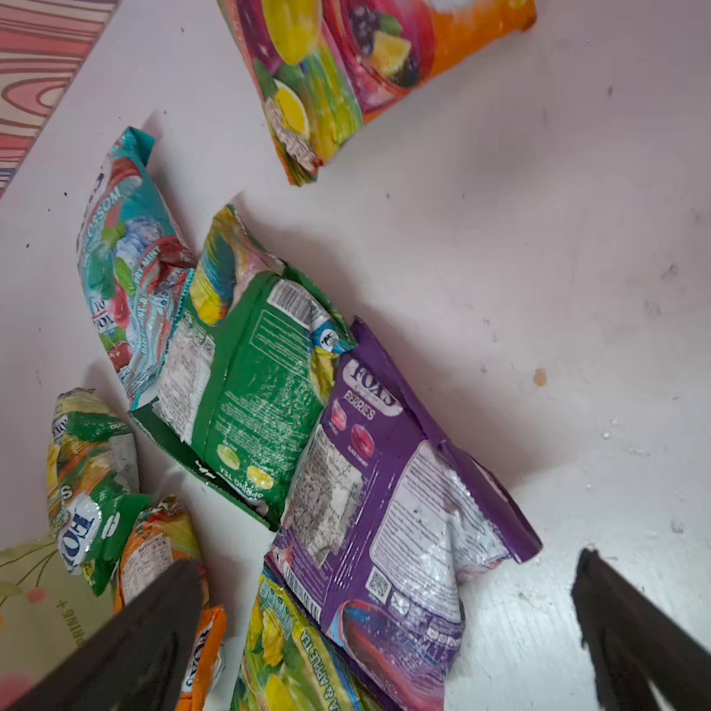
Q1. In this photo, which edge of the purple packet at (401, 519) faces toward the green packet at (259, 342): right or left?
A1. left

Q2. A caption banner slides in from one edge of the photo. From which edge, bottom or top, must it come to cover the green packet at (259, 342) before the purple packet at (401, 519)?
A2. top

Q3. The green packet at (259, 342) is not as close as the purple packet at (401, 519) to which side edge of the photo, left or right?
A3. right

